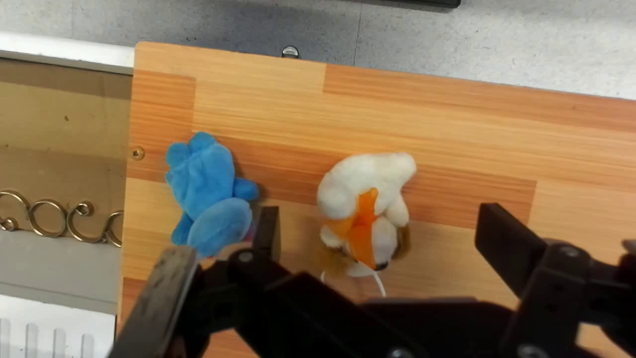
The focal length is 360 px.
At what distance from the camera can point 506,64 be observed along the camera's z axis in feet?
2.423

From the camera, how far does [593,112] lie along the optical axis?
205 millimetres

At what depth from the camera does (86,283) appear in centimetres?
26.2

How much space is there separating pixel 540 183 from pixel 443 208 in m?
0.057

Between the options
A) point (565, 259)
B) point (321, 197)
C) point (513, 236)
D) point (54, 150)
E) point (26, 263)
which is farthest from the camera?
point (54, 150)

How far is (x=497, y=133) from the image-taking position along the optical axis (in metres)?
0.209

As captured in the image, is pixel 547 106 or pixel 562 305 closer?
pixel 562 305

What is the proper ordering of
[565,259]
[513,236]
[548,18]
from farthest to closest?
[548,18], [513,236], [565,259]

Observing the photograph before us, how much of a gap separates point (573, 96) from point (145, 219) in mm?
260

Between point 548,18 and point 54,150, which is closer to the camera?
point 54,150

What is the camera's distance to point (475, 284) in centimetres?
22.3

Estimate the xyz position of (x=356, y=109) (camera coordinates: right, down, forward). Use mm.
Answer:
(22, -41, 209)

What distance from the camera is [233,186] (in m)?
0.200

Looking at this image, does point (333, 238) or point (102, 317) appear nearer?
point (333, 238)

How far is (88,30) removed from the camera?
0.791 metres

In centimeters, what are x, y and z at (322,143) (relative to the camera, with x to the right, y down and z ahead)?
(0.3, -2.1, 21.3)

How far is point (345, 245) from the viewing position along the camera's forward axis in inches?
8.14

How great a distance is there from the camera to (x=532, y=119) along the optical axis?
0.207 m

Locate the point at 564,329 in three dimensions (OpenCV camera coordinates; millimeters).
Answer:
(51, 31, 75)

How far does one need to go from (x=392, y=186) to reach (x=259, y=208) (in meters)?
0.080

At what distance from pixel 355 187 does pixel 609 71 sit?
80.1cm

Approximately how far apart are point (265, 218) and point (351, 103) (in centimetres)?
9.8

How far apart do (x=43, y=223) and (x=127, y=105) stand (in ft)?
0.462
